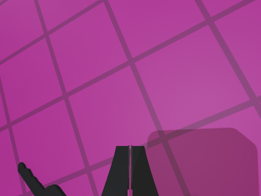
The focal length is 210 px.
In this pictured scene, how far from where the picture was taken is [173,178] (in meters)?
0.12

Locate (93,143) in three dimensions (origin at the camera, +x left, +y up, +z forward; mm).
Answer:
(25, -30, 142)

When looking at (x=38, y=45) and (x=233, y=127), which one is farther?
(x=38, y=45)

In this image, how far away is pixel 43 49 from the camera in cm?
16.7

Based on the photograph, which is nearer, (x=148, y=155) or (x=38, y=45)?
(x=148, y=155)

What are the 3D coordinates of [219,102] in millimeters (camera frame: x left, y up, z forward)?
(-50, -2, 121)

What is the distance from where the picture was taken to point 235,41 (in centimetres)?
12.3

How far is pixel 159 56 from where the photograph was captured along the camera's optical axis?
0.446 ft

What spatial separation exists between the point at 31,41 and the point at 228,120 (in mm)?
156

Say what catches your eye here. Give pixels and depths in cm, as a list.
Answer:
- key [37,184]: 14.7 cm

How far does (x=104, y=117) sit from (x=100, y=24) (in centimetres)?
6.6

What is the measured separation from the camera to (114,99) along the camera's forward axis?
0.14 m

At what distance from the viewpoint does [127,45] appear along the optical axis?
0.474 feet

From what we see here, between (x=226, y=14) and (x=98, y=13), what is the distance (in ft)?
0.28

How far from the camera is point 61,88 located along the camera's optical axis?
0.512 ft

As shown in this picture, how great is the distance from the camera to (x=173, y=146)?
0.12 m

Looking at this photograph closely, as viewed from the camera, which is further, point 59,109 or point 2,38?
point 2,38

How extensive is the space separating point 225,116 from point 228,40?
44 millimetres
